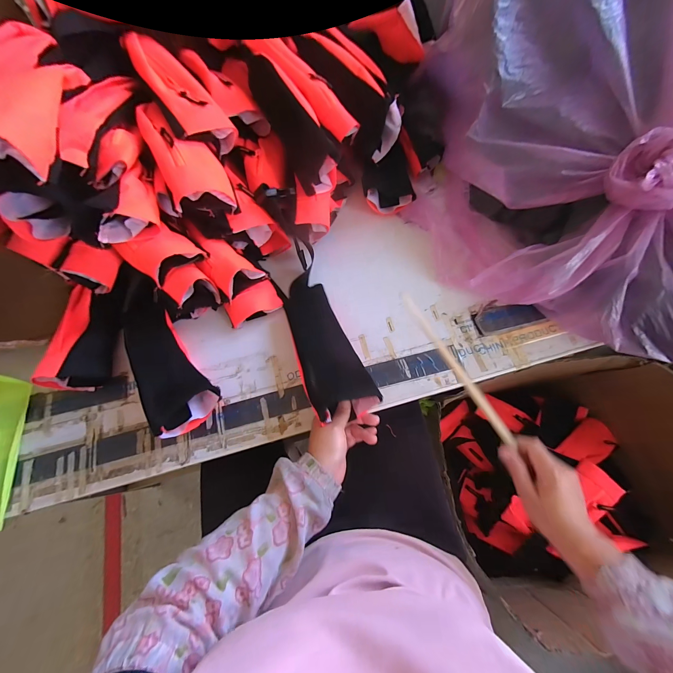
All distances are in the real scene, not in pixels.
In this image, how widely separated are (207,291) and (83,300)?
0.22 meters

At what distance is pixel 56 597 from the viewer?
1.04 m

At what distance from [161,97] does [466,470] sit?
112.8 cm

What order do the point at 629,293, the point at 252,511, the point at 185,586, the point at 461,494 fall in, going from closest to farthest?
the point at 185,586 < the point at 252,511 < the point at 629,293 < the point at 461,494

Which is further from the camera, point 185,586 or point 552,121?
point 552,121

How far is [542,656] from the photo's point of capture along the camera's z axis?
50.4 cm

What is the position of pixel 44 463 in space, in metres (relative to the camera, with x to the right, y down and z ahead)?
(-0.444, 0.193, 0.438)

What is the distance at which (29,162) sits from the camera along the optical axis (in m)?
0.30

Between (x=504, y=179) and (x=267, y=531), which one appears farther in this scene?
(x=504, y=179)

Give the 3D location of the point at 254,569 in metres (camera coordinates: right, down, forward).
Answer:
(-0.085, 0.241, 0.297)

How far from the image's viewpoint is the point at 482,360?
473 millimetres

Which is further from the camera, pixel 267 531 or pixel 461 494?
pixel 461 494

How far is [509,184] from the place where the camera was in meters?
0.45

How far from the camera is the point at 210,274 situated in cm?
44.4

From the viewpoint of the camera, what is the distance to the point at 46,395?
47.2 cm

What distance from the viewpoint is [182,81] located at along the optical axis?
43.3 cm

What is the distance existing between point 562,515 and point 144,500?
130.1 cm

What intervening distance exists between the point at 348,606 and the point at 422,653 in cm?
7.9

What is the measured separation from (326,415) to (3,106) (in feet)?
1.55

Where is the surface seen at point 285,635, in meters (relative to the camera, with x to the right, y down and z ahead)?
(-0.039, 0.232, 0.223)

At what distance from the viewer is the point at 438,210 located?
0.57 metres

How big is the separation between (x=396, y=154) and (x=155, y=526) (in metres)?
1.39

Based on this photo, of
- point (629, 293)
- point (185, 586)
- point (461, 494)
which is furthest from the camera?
point (461, 494)
